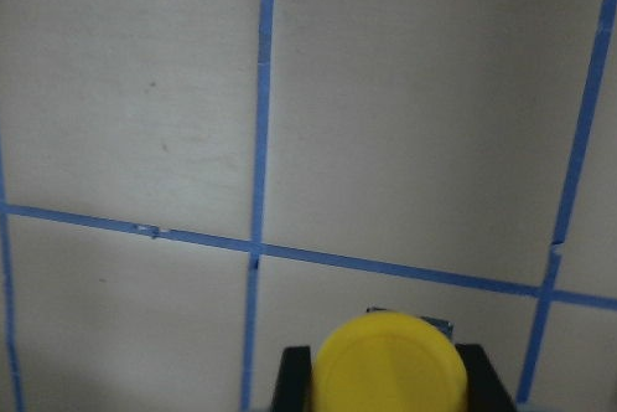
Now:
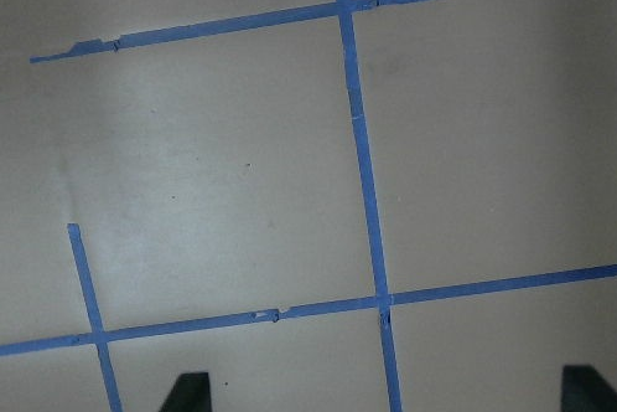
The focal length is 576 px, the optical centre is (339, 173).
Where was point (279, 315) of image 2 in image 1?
[158, 234]
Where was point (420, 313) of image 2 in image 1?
[289, 270]
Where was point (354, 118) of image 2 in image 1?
[260, 64]
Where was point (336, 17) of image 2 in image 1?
out of view
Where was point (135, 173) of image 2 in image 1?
[50, 65]
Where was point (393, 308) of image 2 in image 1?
[263, 257]
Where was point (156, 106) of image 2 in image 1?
[77, 5]
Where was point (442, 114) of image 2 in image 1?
[347, 82]
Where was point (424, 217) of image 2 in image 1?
[309, 180]
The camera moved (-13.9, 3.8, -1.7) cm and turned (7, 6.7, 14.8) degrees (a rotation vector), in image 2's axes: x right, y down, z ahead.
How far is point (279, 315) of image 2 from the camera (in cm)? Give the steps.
Same point in image 1: (158, 234)
Lens distortion: small
Corrected for the turn = (158, 234) rotated by (-7, -6.7, -14.8) degrees = (109, 367)
Parallax in x = 109 - 279 = -170 px
Pixels from centre = 109 - 339 = -230 px
Depth = (focal length · move right - pixels from centre · move ahead) / parallax = (576 · (-13.9) - (-230) · (-1.7)) / (-170) = (-8006.4 - 391) / (-170) = -8397.4 / (-170) = 49.4 cm
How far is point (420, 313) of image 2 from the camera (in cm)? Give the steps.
Same point in image 1: (289, 270)
Lens distortion: small
Corrected for the turn = (289, 270) rotated by (-7, -6.7, -14.8) degrees = (255, 365)
Parallax in x = 255 - 420 = -165 px
Pixels from centre = 255 - 339 = -84 px
Depth = (focal length · move right - pixels from centre · move ahead) / parallax = (576 · (-13.9) - (-84) · (-1.7)) / (-165) = (-8006.4 - 142.8) / (-165) = -8149.2 / (-165) = 49.4 cm
